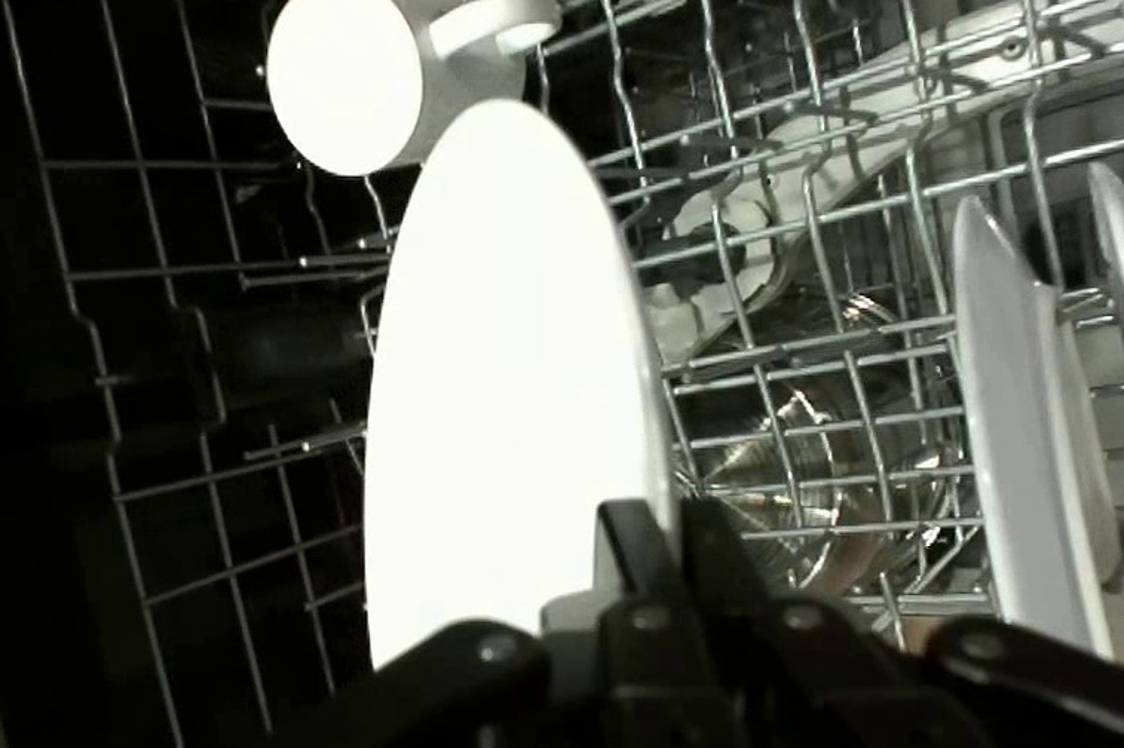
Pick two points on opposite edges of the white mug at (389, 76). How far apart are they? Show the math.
Real span ≈ 11.9 cm
Opposite edges: (266, 72), (522, 82)
Span in pixels = √((522 − 266)² + (82 − 72)²) = 256 px
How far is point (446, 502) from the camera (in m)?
0.30
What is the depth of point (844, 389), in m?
0.48
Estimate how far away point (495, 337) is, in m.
0.27
